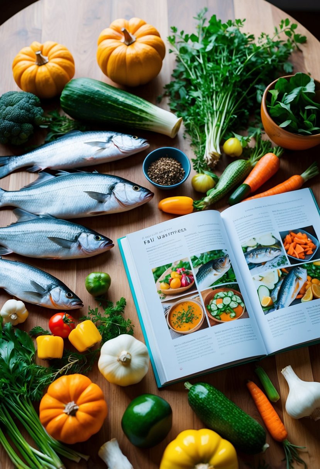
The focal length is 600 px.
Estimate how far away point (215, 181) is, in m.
1.07
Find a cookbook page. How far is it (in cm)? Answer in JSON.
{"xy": [191, 296], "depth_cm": 98.2}
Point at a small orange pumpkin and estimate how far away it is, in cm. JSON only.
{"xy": [130, 52], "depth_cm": 108.1}
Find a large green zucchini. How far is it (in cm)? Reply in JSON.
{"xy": [115, 107], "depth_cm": 110.5}
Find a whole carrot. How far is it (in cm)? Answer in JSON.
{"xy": [289, 183], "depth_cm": 106.9}
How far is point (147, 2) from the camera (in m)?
1.19
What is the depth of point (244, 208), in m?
1.03
